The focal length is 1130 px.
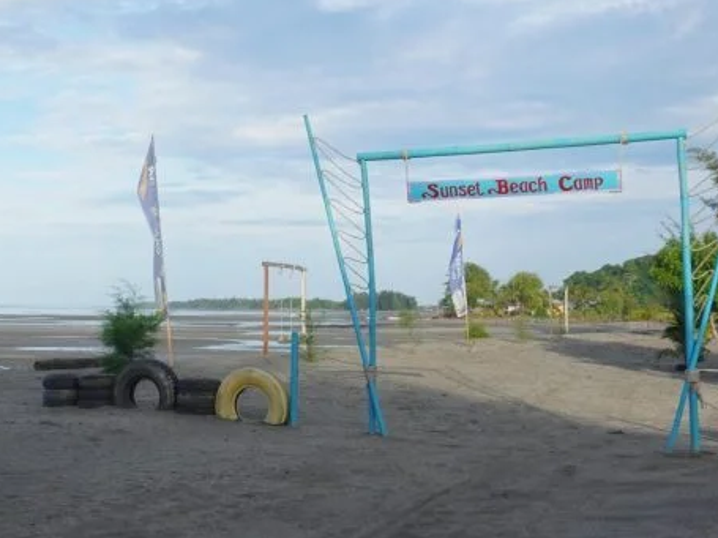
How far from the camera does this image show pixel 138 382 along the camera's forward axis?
16.4 m

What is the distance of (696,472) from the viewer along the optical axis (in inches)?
476

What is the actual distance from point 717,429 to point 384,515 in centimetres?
783

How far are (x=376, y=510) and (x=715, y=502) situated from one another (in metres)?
2.90

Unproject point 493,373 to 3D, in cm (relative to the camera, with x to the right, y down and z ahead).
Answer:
(291, 228, 2575)

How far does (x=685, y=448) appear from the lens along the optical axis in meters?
13.8

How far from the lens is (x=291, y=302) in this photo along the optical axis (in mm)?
41085

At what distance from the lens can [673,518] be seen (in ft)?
31.9

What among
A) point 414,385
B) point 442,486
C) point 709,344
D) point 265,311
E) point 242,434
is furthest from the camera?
point 709,344

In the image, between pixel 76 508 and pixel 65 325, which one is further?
pixel 65 325

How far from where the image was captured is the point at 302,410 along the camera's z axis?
707 inches

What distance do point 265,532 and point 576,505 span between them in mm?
3004

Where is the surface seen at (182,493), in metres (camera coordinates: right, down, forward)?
(-1.63, 2.05, 10.38)

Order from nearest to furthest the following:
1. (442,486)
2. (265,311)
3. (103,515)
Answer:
(103,515) < (442,486) < (265,311)

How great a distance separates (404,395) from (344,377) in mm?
3550

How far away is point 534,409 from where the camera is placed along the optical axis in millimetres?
19145

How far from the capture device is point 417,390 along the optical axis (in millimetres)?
21646

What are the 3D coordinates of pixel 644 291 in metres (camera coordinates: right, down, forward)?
(7.98, 0.58, 33.26)

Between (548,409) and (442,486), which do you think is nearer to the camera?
(442,486)

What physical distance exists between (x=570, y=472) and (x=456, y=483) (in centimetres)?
142

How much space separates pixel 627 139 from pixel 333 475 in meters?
5.13

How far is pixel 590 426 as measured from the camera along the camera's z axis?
16.7 metres

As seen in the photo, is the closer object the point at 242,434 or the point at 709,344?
the point at 242,434
